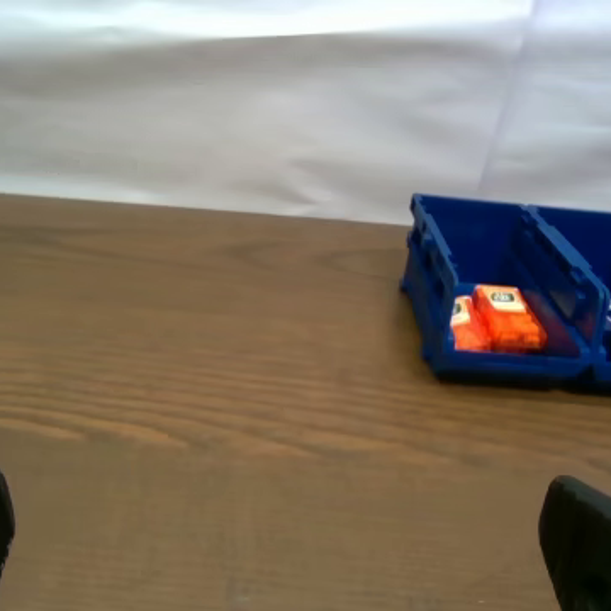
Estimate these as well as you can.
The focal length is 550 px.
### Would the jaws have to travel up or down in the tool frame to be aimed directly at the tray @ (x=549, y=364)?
Move the gripper down.

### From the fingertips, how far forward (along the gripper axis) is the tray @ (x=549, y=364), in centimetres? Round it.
I'd say 25 cm.

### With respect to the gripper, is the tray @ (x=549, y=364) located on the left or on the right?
I'm going with right.

